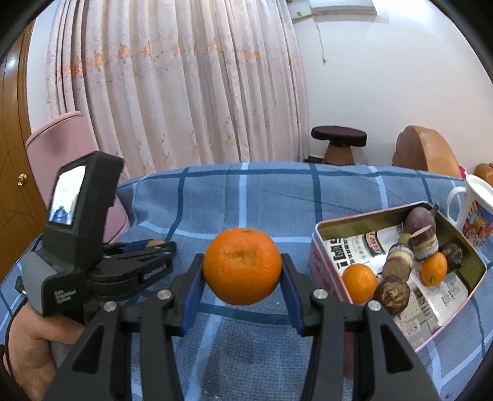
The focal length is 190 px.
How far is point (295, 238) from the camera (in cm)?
22.7
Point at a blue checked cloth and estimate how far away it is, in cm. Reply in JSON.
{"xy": [238, 353], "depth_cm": 12.0}
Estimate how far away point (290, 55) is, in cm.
155.2
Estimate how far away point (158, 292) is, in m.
0.07
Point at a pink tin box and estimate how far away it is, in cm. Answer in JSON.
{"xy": [326, 273], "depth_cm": 14.2}
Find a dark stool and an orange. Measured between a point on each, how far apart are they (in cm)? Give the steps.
Dark stool: pixel (343, 138), depth ≈ 155.9 cm
Orange: pixel (242, 261), depth ≈ 9.3 cm
Difference across the image ≈ 124.7 cm
Depth difference = 155.9 - 9.3 = 146.6 cm
Distance = sqrt(difference across the image^2 + depth difference^2) = sqrt(124.7^2 + 146.6^2) = 192.5 cm
